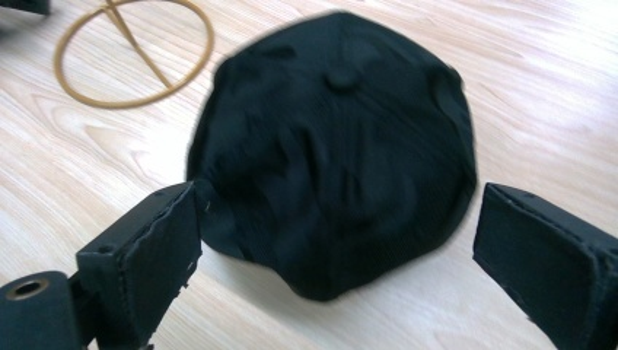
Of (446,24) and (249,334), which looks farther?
(446,24)

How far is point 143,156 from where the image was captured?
0.28 metres

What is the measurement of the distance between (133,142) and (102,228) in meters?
0.08

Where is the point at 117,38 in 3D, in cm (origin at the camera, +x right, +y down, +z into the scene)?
(-20.5, -14.6, 33.7)

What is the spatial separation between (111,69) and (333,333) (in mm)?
320

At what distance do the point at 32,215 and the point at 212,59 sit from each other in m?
0.21

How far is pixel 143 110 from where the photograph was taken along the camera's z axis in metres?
0.30

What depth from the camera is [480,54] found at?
322 mm

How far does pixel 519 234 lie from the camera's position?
7.6 cm

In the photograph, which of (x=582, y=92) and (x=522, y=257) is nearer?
(x=522, y=257)

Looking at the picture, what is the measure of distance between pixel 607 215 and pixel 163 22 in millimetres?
452

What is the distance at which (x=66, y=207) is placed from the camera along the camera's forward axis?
25.5 centimetres

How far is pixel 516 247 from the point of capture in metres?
0.08

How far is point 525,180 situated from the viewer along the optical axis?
26.1cm

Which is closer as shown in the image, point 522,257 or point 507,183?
point 522,257

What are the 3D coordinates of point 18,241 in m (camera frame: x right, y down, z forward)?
(-0.224, 0.051, 0.243)

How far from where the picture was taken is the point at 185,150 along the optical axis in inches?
10.90
